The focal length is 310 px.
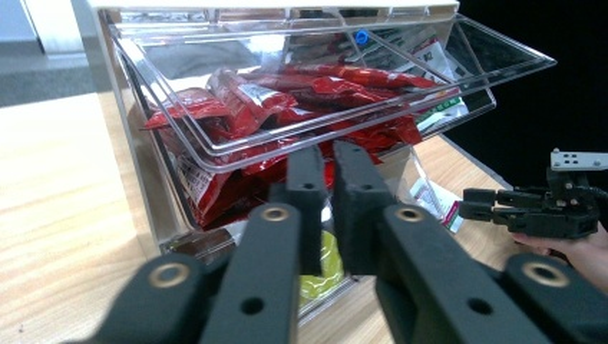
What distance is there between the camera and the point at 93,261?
292 millimetres

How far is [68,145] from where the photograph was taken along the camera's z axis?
0.374 meters

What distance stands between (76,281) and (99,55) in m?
0.239

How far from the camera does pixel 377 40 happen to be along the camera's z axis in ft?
0.733

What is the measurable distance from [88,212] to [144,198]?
21.9cm

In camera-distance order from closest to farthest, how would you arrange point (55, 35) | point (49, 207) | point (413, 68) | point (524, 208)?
point (413, 68)
point (49, 207)
point (524, 208)
point (55, 35)

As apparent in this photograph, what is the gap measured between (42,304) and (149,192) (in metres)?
0.200

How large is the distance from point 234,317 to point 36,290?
1.043ft

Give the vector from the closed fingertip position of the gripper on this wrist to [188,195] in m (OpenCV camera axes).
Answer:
(-0.046, 0.013, 0.004)

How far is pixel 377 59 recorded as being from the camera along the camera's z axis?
0.744 ft

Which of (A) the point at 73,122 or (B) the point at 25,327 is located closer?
(B) the point at 25,327

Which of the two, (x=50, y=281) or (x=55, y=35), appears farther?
(x=55, y=35)

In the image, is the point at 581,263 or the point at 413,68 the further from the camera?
the point at 581,263

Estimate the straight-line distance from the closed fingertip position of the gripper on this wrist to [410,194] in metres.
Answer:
0.264

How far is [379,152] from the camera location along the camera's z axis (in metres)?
0.171

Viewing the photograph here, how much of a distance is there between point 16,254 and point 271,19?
31.1 cm

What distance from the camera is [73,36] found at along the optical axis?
61.73 inches

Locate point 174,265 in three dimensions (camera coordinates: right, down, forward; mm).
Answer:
(-26, 19, 61)

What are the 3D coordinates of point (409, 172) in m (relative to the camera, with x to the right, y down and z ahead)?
(0.115, 0.000, 0.341)

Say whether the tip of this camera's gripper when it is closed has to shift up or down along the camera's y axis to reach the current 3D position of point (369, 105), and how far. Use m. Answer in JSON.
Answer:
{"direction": "up", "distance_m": 0.025}

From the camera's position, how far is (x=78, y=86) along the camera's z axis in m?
1.356

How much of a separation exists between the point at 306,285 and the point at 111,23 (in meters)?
0.201

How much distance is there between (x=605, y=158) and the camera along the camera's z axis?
0.338 meters

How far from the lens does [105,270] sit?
29.0 cm

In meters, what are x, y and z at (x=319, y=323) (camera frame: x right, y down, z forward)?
(0.015, 0.149, 0.305)

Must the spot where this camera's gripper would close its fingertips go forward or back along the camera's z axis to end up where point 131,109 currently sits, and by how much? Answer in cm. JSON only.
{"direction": "forward", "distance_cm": 2.5}

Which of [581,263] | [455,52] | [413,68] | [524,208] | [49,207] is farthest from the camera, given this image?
[524,208]
